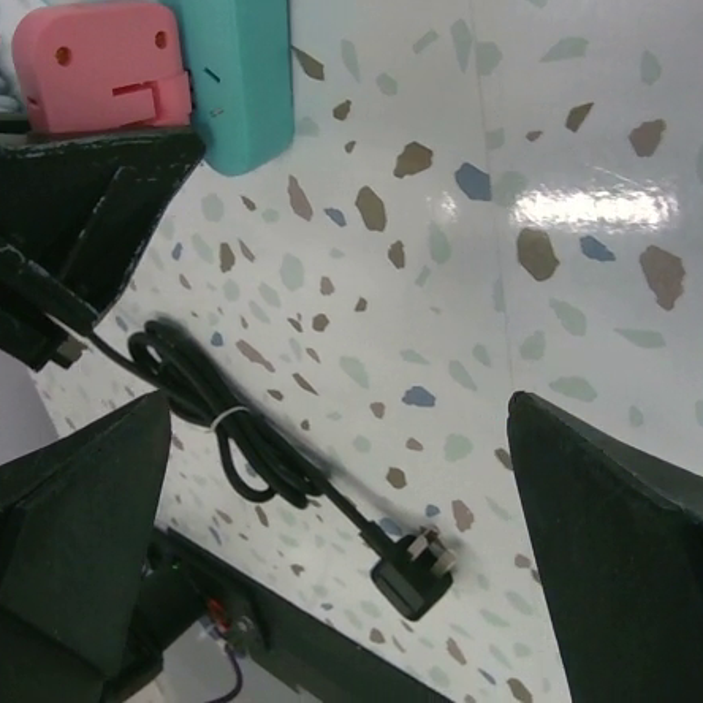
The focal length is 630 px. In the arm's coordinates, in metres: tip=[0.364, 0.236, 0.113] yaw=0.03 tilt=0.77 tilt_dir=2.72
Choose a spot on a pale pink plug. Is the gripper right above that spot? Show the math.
Pale pink plug: at (97, 62)
Spot straight below the gripper: (535, 264)
Error right in the picture ≈ -0.122 m
Error up in the picture ≈ 0.062 m
Picture right, in the arm's axes = (cos(yaw), sin(yaw)) = (cos(0.03), sin(0.03)) = (1.000, 0.030)
Picture up, in the arm's axes = (-sin(yaw), cos(yaw)) = (-0.030, 1.000)
Move = error right × picture right + error up × picture up = -0.122 × (1.000, 0.030) + 0.062 × (-0.030, 1.000) = (-0.124, 0.058) m
Target = tip + move = (0.364, 0.236) + (-0.124, 0.058) = (0.240, 0.294) m
Distance to move = √((-0.124)² + 0.058²) = 0.137 m
Lined up (within 0.02 m)? 0.137 ≥ 0.02, so no
